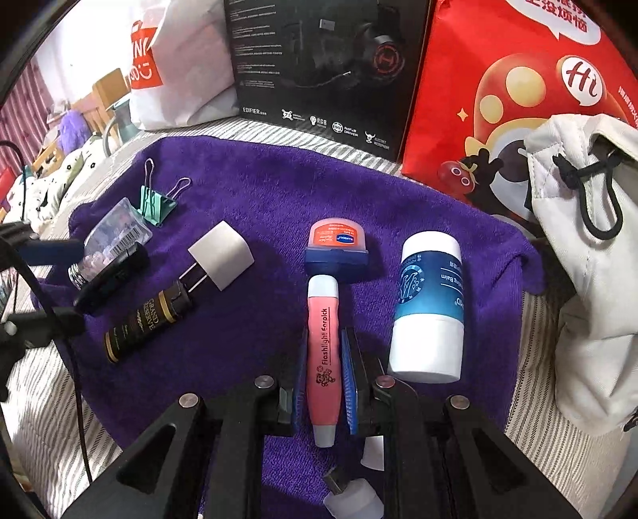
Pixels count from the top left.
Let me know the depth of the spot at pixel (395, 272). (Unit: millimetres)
around 146 millimetres
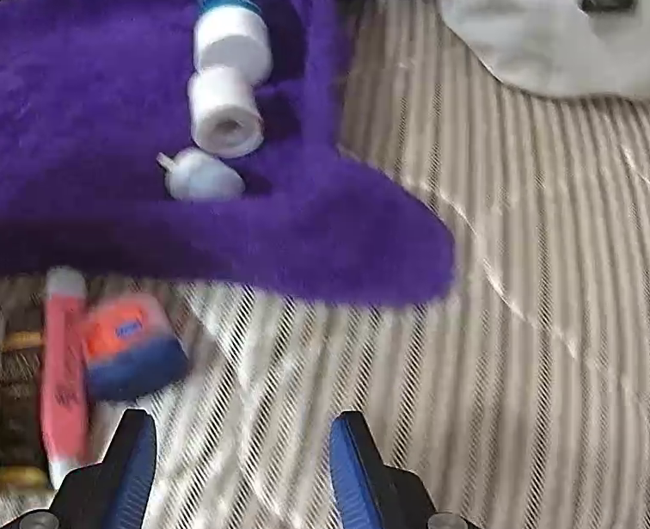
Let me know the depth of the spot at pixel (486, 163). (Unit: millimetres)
around 225 millimetres
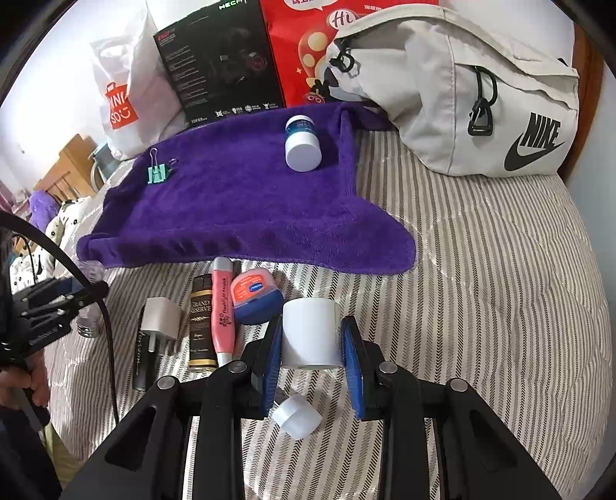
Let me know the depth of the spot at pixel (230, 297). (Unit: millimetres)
around 167 millimetres
